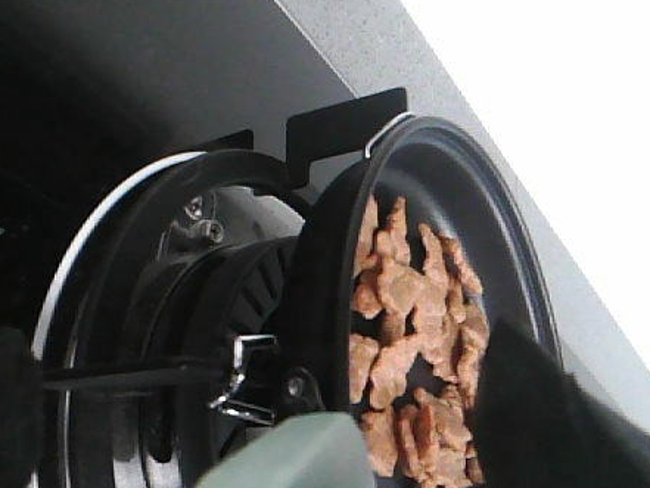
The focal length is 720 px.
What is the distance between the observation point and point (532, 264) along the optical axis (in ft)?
0.901

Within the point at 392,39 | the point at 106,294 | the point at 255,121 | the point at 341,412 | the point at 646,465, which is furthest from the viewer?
the point at 392,39

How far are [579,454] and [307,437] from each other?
32 mm

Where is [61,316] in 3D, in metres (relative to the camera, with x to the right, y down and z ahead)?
(-0.068, 0.019, 0.183)

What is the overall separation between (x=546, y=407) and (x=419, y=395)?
0.124m

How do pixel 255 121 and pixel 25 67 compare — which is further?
pixel 255 121

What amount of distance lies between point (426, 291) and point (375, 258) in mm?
26

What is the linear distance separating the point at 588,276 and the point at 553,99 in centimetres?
27.0

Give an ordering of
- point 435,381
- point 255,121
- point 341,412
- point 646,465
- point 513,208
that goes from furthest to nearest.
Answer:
point 255,121
point 513,208
point 435,381
point 341,412
point 646,465

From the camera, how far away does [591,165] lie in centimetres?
55.7

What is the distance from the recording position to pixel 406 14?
436 mm

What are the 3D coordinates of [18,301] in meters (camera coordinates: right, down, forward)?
(-0.079, 0.015, 0.184)

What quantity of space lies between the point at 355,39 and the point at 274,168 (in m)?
0.140

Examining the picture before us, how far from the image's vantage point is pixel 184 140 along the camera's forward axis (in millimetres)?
250

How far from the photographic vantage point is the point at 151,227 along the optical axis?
20.6 cm

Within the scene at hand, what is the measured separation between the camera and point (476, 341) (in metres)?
0.253

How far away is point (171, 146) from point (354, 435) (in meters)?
0.163

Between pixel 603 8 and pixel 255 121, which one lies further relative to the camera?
pixel 603 8

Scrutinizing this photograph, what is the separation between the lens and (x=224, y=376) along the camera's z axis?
0.149m

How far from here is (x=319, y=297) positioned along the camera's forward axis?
157 millimetres

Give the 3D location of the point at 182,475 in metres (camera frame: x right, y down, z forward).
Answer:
(-0.038, 0.061, 0.190)

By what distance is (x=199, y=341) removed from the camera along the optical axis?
7.69 inches

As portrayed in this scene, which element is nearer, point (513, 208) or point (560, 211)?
point (513, 208)
